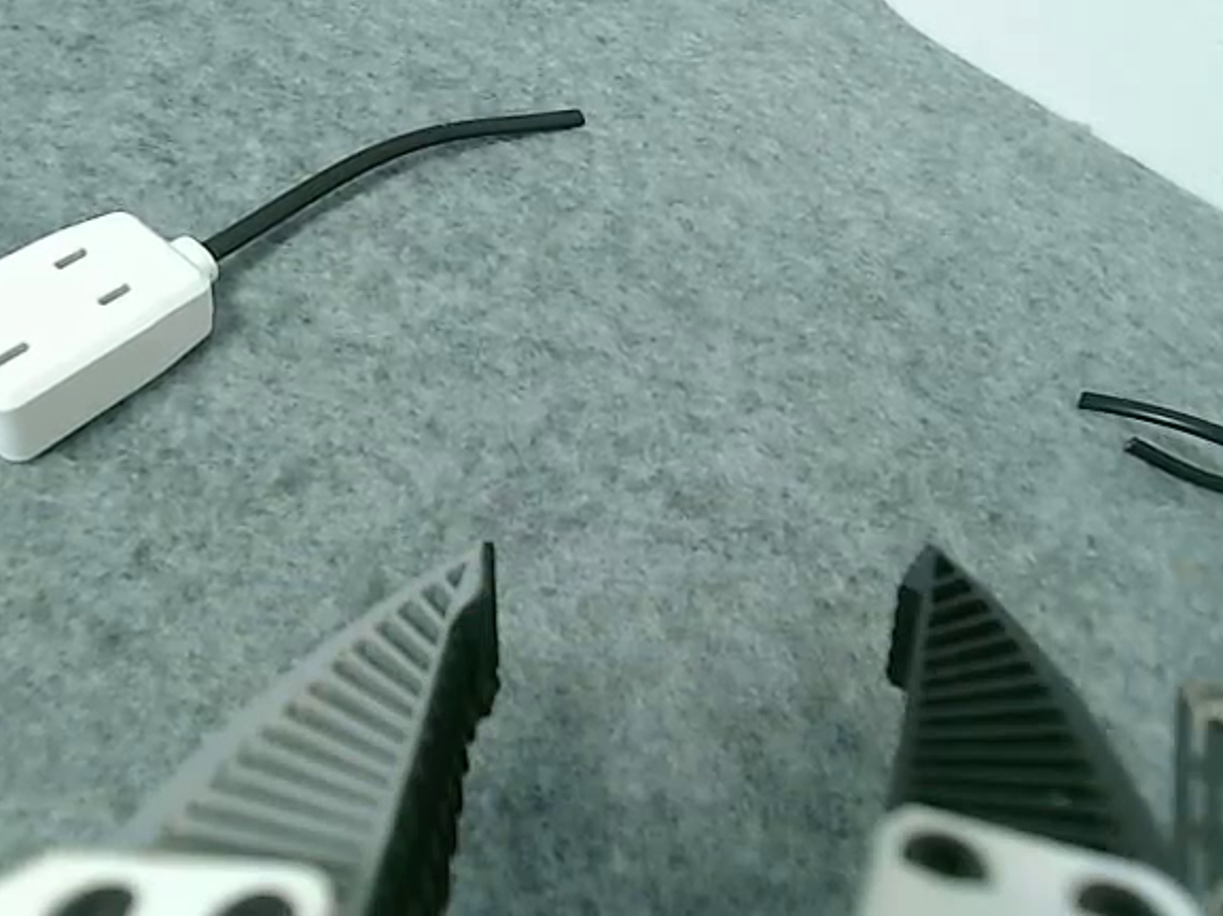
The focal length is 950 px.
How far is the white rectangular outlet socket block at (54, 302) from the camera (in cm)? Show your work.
Physical span ≈ 3.3 cm
Edge pixels: (20, 250), (117, 399)
Span in pixels = √((117 − 20)² + (399 − 250)²) = 178 px
Distance from the camera = focal length × physical span ÷ span in pixels = 950 × 3.3 ÷ 178 = 17.6 cm
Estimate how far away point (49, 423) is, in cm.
17.3
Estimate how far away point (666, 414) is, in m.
0.23
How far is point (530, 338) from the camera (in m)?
0.23
